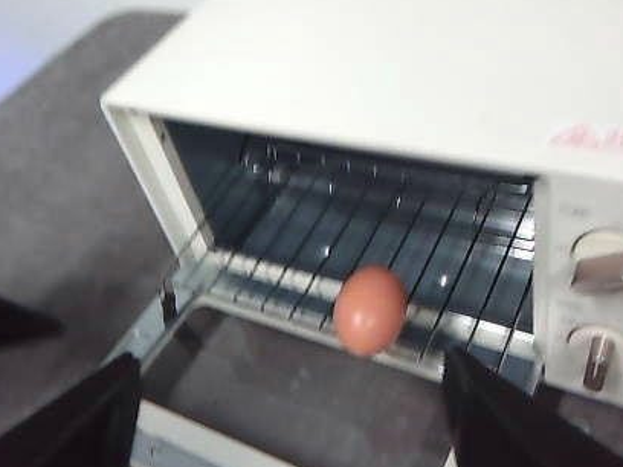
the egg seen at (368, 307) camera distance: 43.0 cm.
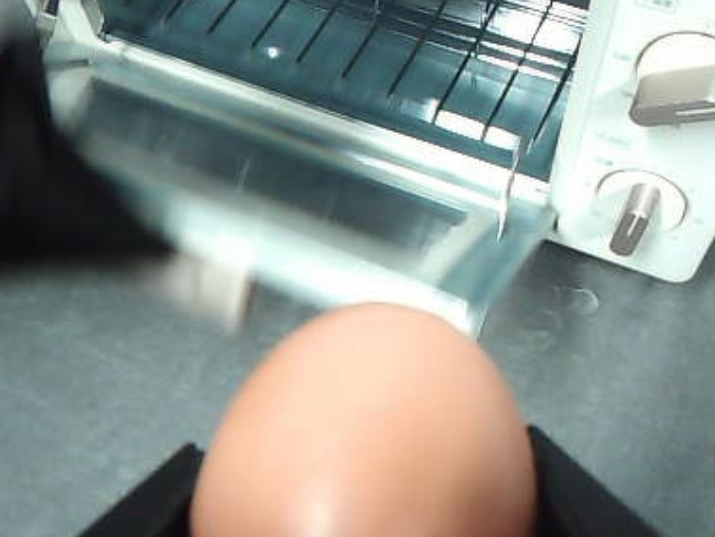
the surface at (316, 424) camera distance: 9.7 cm.
